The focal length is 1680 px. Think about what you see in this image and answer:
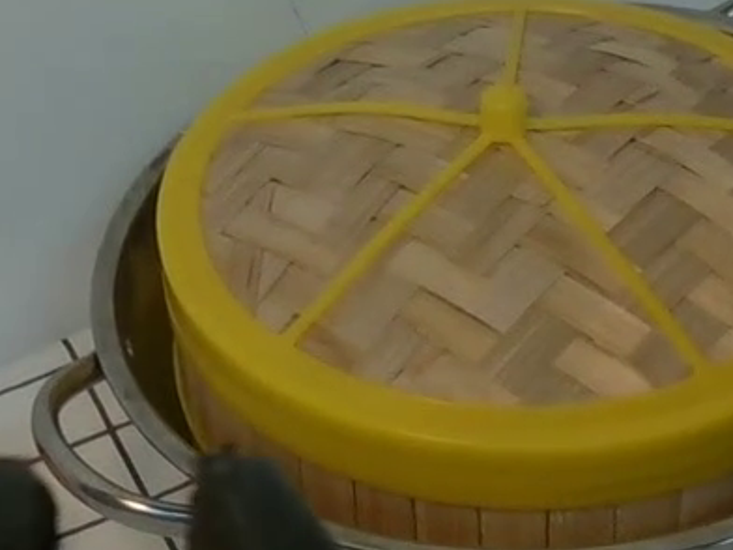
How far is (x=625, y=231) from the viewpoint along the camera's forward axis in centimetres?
51.3

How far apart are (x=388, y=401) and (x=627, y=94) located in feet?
0.49

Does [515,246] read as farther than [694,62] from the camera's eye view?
No

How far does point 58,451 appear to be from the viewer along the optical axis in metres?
0.50

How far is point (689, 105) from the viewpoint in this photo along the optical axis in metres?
0.56

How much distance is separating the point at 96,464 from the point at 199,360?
0.331ft

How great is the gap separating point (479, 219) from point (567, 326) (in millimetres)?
46

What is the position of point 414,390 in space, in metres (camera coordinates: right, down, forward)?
(0.012, 0.031, 0.473)

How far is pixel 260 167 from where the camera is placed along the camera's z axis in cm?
53.8

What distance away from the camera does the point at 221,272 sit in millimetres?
512

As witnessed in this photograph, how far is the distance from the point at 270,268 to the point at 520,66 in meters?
0.12

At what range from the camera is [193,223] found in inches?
20.88

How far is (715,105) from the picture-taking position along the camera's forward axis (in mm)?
562

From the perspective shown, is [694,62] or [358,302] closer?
[358,302]

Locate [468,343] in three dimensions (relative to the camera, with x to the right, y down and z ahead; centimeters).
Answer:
(2.8, 1.9, 48.3)

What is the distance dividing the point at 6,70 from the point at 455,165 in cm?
16.5

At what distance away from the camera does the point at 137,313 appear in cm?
54.8

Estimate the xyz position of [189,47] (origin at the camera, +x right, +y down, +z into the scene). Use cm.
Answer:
(-6.4, -8.3, 61.3)

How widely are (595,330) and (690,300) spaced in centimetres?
2.9

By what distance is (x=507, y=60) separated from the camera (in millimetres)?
571

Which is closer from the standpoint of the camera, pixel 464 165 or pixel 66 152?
pixel 464 165
